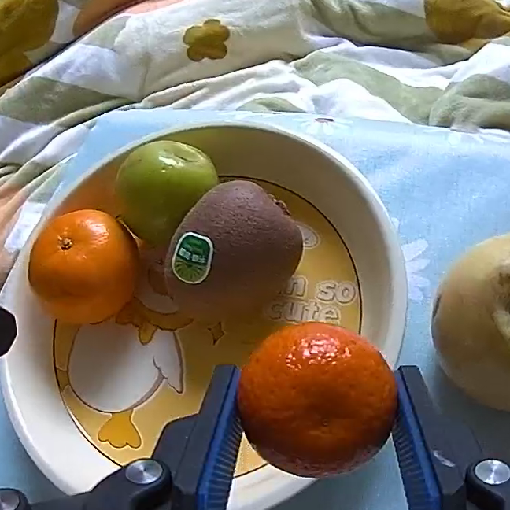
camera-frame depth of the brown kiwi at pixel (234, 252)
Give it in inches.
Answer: 7.6 inches
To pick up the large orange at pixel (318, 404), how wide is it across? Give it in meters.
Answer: 0.035 meters
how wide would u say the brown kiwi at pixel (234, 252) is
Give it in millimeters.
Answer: 62 millimeters
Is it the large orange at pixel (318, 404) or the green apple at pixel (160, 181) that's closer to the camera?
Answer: the large orange
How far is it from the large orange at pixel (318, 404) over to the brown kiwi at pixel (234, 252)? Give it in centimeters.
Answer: 10.8 centimeters
